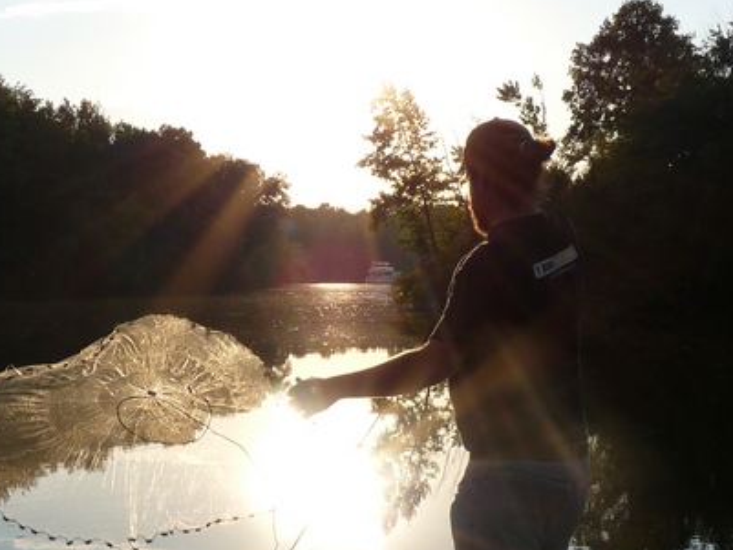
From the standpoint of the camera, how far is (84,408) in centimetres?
558

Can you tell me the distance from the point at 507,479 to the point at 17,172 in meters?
78.9

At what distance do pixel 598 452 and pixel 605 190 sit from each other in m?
37.1

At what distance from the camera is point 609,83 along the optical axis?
233ft

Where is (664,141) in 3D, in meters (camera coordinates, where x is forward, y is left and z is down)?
(49.48, -12.01, -5.35)

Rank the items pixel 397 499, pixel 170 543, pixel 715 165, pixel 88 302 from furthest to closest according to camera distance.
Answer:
pixel 88 302 > pixel 715 165 > pixel 397 499 > pixel 170 543

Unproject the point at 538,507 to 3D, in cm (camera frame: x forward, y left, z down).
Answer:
(404, -58, 79)

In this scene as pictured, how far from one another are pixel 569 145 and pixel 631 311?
21701mm

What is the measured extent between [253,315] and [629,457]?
3986 cm

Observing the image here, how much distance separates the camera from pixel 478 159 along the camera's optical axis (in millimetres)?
4285

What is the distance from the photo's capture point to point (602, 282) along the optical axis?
50.8 m

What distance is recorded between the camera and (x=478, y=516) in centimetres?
402

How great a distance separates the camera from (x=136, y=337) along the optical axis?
247 inches

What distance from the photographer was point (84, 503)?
233 inches

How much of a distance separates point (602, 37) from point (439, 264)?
2466cm

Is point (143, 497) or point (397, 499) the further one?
point (397, 499)

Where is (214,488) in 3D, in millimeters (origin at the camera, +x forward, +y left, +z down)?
(6116, 785, 1108)

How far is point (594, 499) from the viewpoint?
1152cm

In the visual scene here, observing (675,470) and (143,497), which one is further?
(675,470)

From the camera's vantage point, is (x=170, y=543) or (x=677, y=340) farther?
(x=677, y=340)

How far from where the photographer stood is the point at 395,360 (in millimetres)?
4299

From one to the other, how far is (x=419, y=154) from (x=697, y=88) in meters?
13.5

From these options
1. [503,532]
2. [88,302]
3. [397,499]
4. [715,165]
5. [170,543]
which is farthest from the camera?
[88,302]
